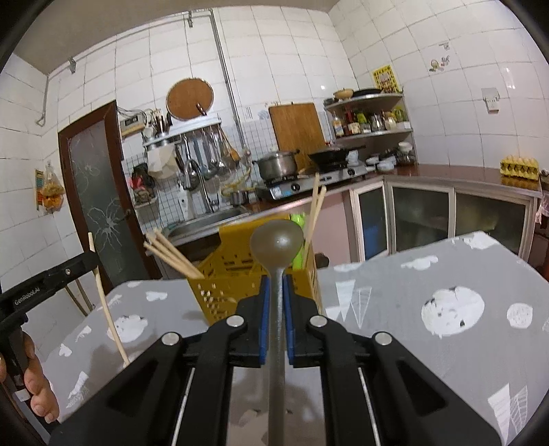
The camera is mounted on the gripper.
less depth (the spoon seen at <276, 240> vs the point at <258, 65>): The spoon seen at <276, 240>
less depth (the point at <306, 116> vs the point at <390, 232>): The point at <390, 232>
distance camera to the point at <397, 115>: 1.43 meters
